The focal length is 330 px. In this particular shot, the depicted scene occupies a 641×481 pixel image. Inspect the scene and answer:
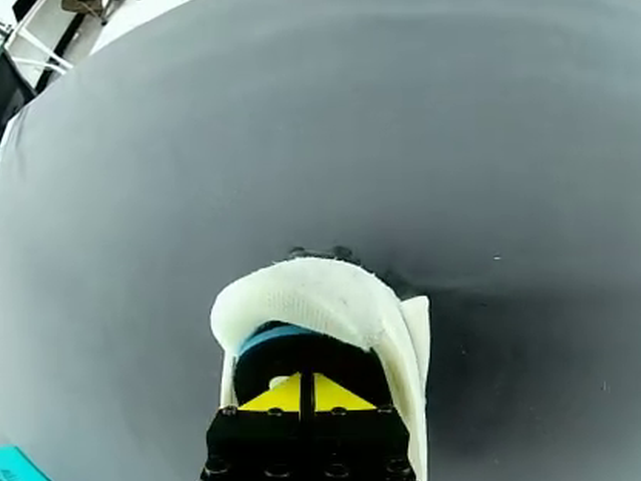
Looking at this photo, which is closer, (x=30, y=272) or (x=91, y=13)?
(x=30, y=272)

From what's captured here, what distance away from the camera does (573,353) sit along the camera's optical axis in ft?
0.48

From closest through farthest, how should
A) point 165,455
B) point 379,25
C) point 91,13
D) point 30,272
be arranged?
point 165,455, point 379,25, point 30,272, point 91,13

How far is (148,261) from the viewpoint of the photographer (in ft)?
0.79

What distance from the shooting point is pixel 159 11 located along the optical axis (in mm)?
1671

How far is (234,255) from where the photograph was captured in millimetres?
220

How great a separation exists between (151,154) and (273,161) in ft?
0.43

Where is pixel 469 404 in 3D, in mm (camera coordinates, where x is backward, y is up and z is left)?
(-159, -95, -88)

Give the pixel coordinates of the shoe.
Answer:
[319,295]

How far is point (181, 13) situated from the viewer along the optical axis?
0.32 meters

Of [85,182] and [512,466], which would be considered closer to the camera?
[512,466]

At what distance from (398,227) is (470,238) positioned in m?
0.04

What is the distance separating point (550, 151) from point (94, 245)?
39.5 centimetres

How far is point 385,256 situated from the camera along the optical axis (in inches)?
7.60

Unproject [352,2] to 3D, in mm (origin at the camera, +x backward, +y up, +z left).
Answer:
(-247, 226, -32)

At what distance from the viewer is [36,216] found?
0.32 meters

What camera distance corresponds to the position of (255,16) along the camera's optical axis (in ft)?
0.90

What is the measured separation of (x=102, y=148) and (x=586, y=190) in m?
0.45
